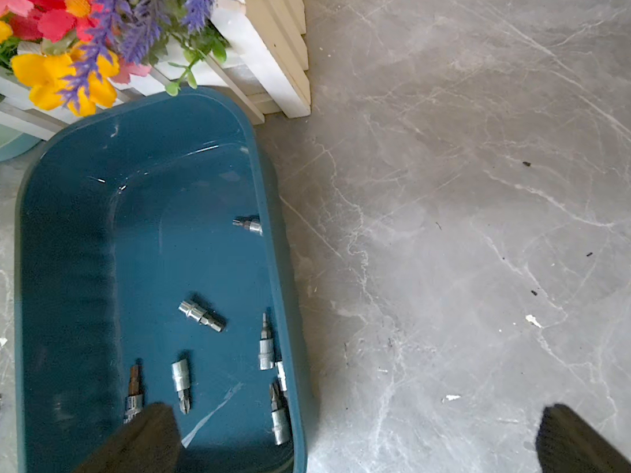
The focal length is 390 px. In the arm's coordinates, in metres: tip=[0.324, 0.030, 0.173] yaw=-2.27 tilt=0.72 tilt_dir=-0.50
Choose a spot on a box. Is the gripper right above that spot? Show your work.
Box: pixel (144, 226)
Going straight down, the gripper lands at: (397, 347)
Gap right in the image ≈ -0.194 m
Gap up in the image ≈ 0.080 m
Image right, in the arm's axes = (cos(yaw), sin(yaw)) = (cos(-2.27), sin(-2.27)) = (-0.644, -0.765)
Image up, in the arm's axes = (-sin(yaw), cos(yaw)) = (0.765, -0.644)
Move = gap right · image right + gap up · image up = -0.194 · (-0.644, -0.765) + 0.080 · (0.765, -0.644) = (0.186, 0.097) m
Goal = tip + move = (0.324, 0.030) + (0.186, 0.097) = (0.510, 0.127) m
Length of the move = √(0.186² + 0.097²) = 0.210 m
Lined up (within 0.02 m)? 0.210 ≥ 0.02, so no
